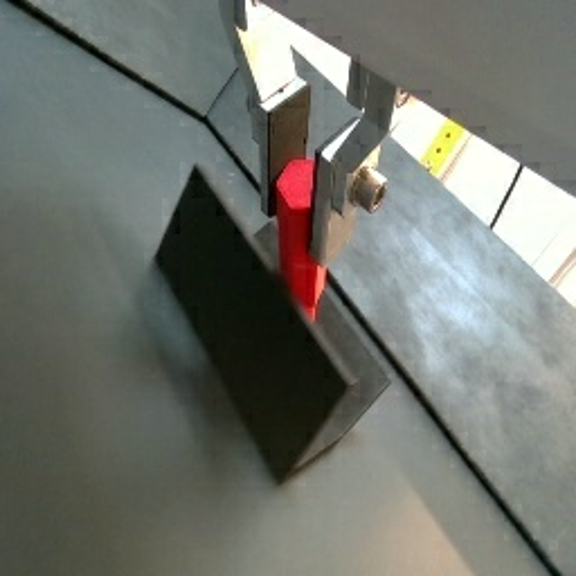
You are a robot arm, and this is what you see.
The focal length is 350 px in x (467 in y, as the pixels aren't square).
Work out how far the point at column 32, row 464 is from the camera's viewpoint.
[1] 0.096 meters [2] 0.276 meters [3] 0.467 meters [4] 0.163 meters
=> [1] 0.096 meters
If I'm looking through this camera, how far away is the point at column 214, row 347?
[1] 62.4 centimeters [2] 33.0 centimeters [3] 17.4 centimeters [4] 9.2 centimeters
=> [3] 17.4 centimeters
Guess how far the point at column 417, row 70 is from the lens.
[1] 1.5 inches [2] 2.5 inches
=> [2] 2.5 inches
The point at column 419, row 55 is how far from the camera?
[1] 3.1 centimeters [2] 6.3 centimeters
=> [2] 6.3 centimeters
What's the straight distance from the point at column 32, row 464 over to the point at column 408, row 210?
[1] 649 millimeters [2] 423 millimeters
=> [2] 423 millimeters
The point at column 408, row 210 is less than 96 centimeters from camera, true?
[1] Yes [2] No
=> [1] Yes
